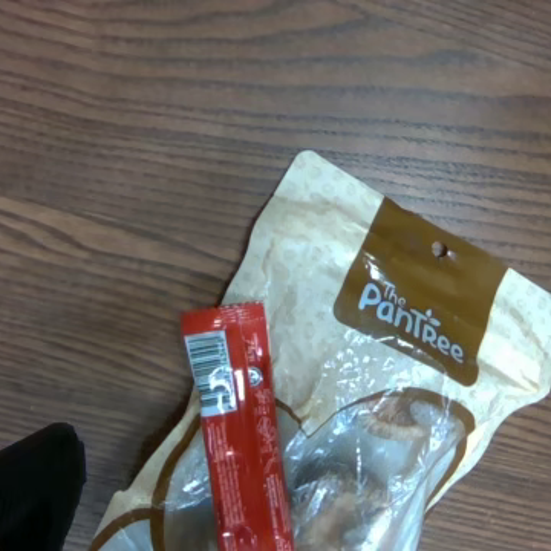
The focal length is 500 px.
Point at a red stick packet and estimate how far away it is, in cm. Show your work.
Pixel: (225, 331)
Edges: (204, 434), (276, 426)
Size in pixels = sqrt((276 - 204)^2 + (434 - 426)^2) = 72 px
Physical size ≈ 2.8 cm
Distance = focal length * physical size / size in pixels = 500 * 2.8 / 72 = 19.4 cm
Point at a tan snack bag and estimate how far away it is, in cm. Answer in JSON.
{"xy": [420, 334], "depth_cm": 20.7}
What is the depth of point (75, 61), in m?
0.209
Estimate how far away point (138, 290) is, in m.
0.215
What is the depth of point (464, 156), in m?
0.234
